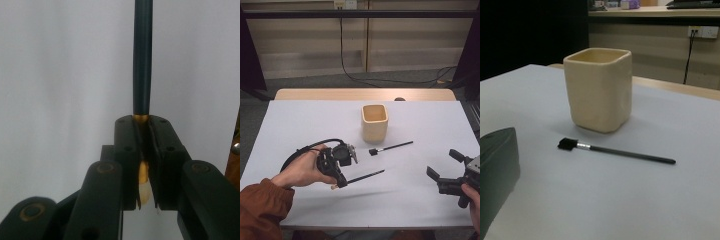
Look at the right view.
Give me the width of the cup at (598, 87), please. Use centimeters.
Around 9.6 centimeters.
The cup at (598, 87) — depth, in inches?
Around 11.5 inches.
